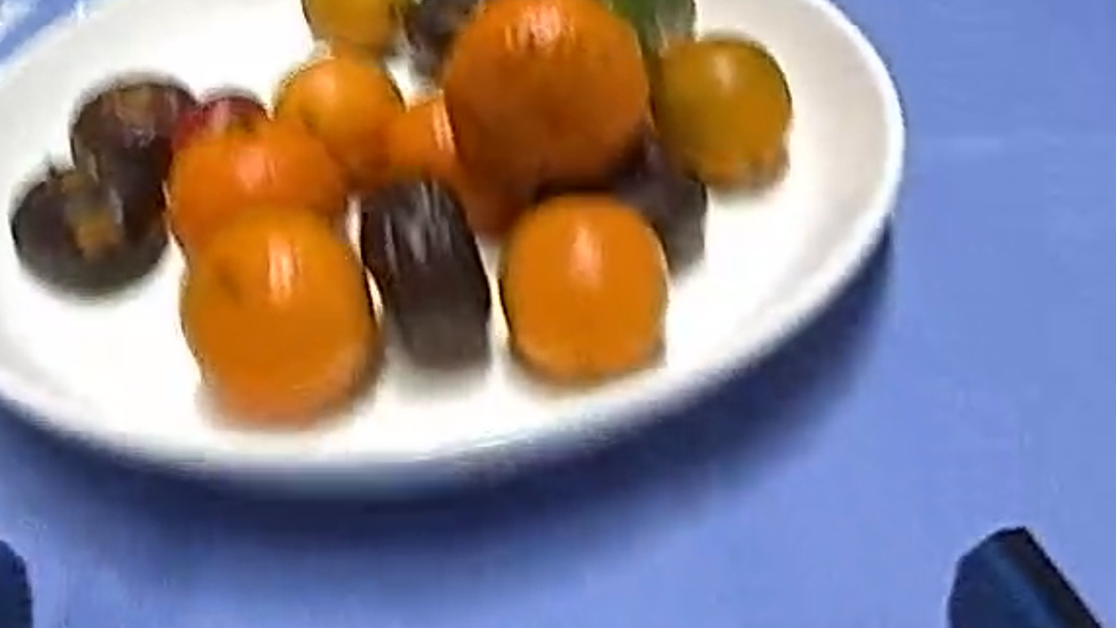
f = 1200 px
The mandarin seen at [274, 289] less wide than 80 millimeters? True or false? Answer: true
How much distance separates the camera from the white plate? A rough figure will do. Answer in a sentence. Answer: The depth of the white plate is 268 millimeters.
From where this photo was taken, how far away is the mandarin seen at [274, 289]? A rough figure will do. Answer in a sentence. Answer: The depth of the mandarin seen at [274, 289] is 238 millimeters.
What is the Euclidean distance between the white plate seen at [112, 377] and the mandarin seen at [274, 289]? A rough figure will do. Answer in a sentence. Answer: As the crow flies, the white plate seen at [112, 377] to the mandarin seen at [274, 289] is 58 millimeters.
